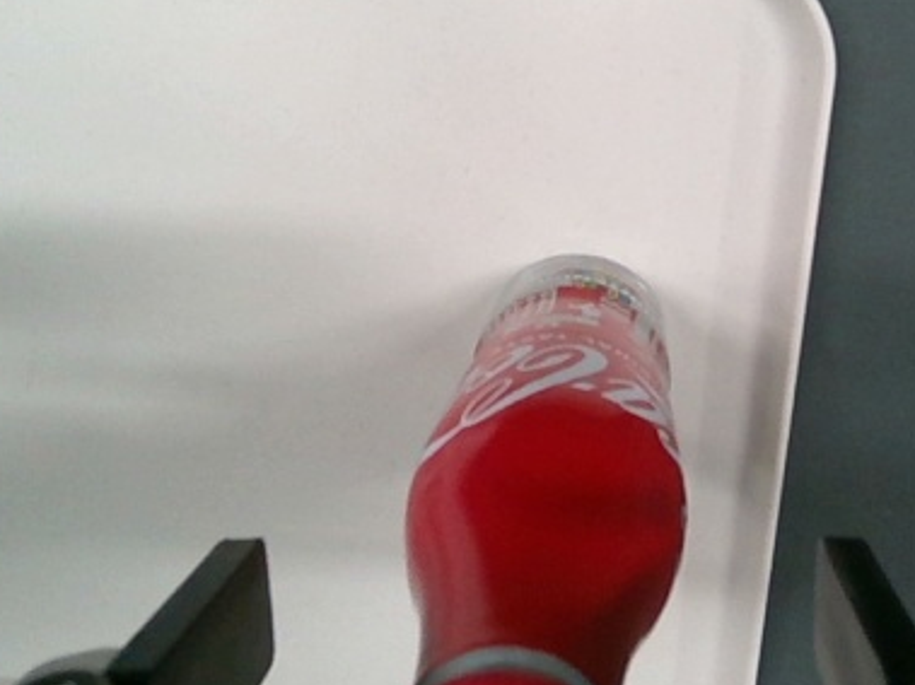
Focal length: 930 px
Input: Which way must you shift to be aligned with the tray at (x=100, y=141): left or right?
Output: left
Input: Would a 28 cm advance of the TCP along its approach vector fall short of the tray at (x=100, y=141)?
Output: No.
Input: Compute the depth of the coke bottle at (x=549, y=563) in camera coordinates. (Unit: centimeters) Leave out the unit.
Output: 13.2
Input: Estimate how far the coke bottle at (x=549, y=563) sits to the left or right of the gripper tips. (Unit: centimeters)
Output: right: 0.4
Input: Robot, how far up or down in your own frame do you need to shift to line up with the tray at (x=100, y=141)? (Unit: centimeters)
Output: up: 6.6
